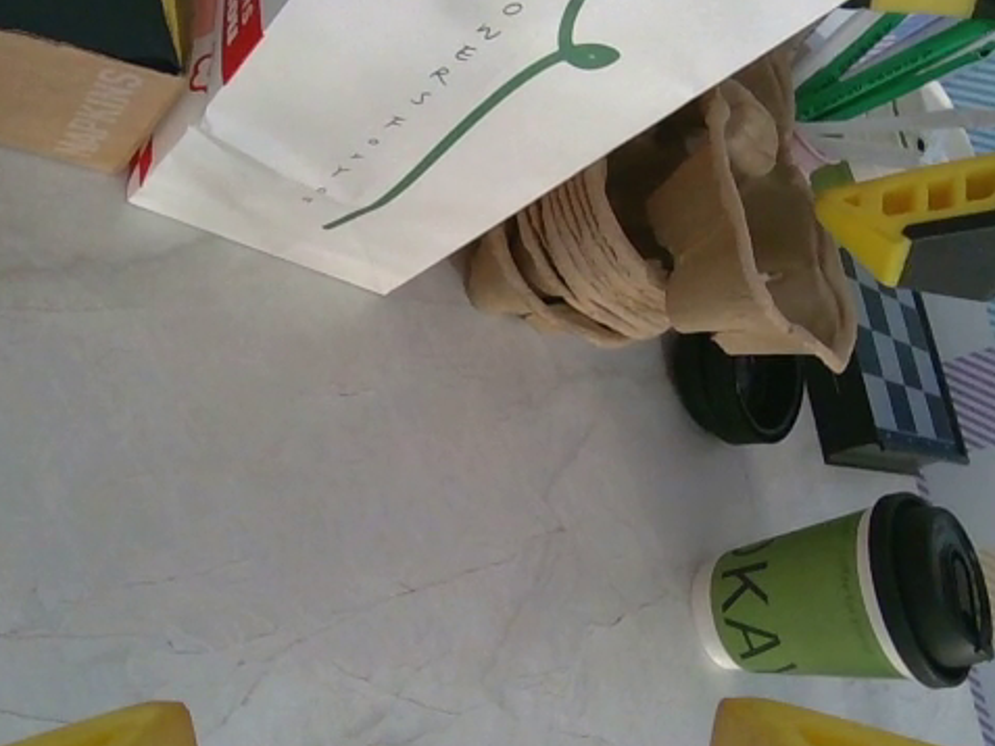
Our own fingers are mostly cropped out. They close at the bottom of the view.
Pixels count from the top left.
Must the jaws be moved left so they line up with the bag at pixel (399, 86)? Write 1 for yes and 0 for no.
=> 1
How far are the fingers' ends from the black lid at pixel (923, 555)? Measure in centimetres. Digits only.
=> 33.5
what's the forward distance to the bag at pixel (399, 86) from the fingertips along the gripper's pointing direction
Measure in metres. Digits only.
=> 0.180
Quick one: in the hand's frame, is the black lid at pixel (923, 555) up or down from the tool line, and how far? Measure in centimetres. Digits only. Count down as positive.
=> 13.1
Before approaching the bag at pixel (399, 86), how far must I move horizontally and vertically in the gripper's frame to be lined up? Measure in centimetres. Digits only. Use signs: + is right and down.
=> -1.3, -6.0
